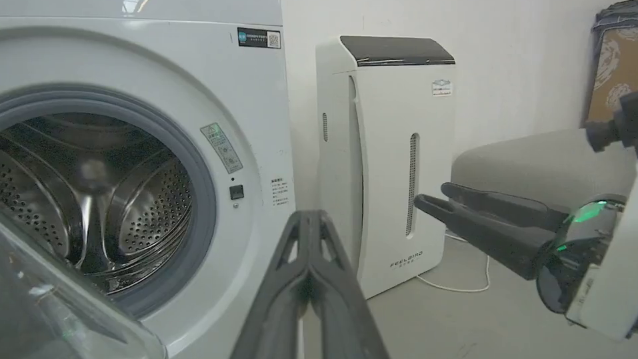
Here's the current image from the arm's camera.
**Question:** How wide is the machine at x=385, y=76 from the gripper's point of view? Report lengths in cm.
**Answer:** Roughly 40.2 cm

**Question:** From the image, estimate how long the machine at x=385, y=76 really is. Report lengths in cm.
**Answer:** Roughly 73.8 cm

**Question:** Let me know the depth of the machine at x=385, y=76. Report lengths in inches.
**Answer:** Roughly 31.2 in

